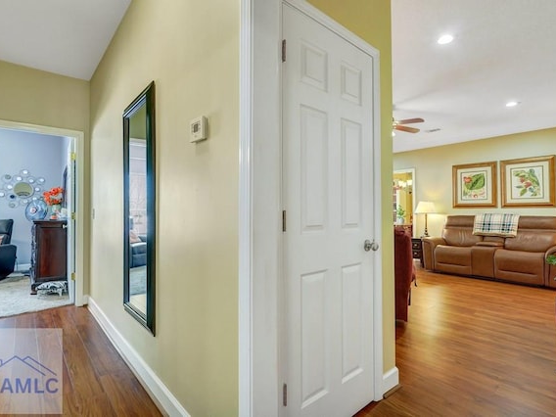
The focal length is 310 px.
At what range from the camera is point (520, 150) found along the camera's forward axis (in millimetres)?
5295

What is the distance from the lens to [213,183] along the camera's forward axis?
4.61 feet

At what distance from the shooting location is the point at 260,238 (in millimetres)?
1198

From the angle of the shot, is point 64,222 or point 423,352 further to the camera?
point 64,222

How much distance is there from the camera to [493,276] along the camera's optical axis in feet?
15.8

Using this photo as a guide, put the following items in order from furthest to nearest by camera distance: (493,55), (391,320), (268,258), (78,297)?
(78,297) > (493,55) > (391,320) > (268,258)

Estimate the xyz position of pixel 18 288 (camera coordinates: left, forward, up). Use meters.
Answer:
(3.63, 4.49, -1.12)

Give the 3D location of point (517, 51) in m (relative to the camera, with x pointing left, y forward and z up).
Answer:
(-2.24, 2.86, 1.47)

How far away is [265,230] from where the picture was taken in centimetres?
121

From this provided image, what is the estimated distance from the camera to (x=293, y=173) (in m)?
1.40

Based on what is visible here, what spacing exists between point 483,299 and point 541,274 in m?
1.27

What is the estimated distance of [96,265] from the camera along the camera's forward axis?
3377mm

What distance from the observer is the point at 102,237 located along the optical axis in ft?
10.2

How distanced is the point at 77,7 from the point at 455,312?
4454mm

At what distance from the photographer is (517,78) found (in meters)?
3.44

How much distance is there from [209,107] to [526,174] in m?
5.87

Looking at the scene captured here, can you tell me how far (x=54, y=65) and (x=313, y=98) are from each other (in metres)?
3.31

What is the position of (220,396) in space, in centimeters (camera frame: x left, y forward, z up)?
(24, 134, -80)

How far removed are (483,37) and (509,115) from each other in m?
2.66

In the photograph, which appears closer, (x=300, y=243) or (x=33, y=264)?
(x=300, y=243)

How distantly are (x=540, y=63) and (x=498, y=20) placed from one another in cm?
112

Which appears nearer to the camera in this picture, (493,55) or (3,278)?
(493,55)

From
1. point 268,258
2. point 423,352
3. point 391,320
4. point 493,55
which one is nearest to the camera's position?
point 268,258
